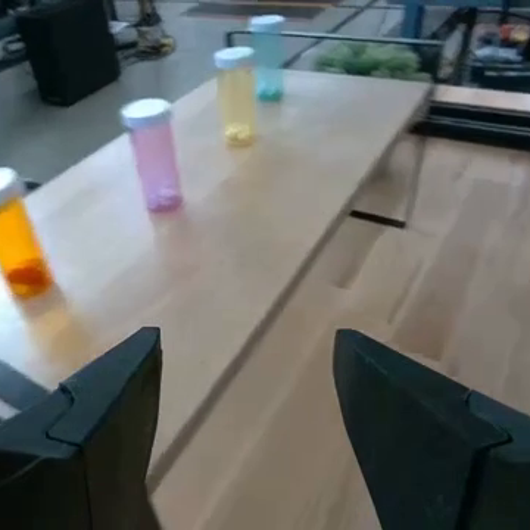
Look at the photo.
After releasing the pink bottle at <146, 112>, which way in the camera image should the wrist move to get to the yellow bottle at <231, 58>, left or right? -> right
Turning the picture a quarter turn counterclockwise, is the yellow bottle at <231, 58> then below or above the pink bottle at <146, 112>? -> above
